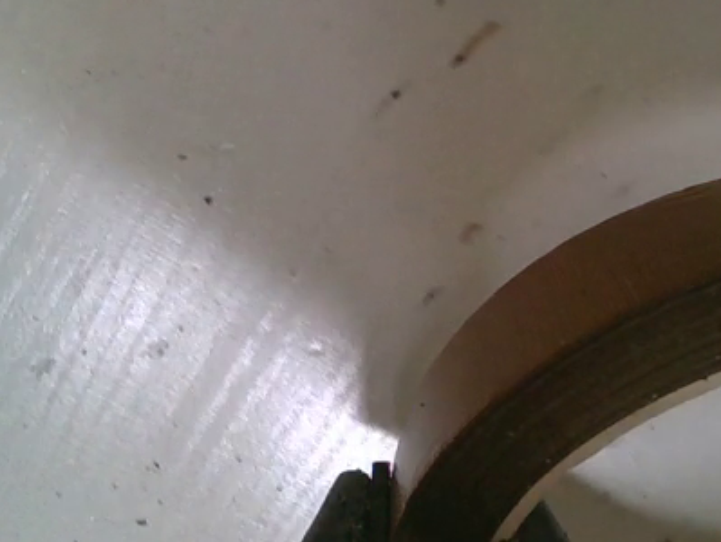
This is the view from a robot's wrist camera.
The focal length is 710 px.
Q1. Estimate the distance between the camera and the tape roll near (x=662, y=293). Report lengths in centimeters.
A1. About 6.2 centimetres.

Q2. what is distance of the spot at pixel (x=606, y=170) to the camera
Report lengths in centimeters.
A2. About 9.4 centimetres.

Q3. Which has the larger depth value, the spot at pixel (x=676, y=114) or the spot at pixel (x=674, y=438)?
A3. The spot at pixel (x=674, y=438).

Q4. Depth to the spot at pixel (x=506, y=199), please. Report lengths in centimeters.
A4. About 9.8 centimetres.

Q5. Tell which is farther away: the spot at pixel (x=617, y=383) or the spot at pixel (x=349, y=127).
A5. The spot at pixel (x=349, y=127).

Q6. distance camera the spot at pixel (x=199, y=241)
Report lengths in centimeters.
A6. About 10.6 centimetres.

